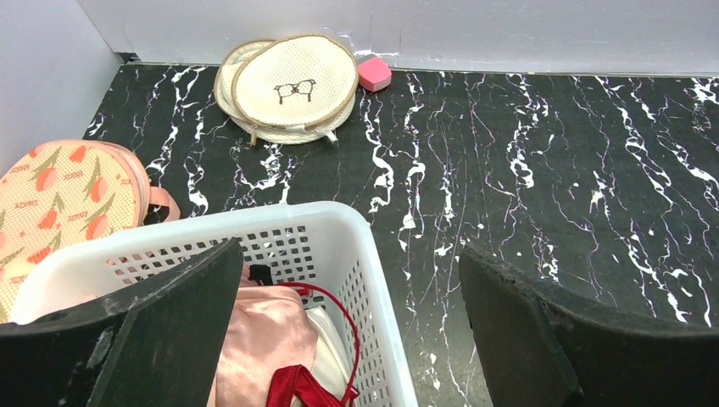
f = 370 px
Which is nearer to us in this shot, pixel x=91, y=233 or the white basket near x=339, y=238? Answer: white basket near x=339, y=238
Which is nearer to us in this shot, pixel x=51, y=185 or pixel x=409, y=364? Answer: pixel x=409, y=364
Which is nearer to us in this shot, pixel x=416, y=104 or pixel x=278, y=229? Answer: pixel x=278, y=229
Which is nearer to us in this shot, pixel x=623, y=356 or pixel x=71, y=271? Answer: pixel x=623, y=356
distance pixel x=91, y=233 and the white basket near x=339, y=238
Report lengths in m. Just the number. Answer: 0.262
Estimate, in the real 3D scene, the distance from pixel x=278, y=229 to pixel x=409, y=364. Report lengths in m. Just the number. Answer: 0.172
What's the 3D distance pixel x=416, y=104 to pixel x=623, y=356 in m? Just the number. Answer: 0.475
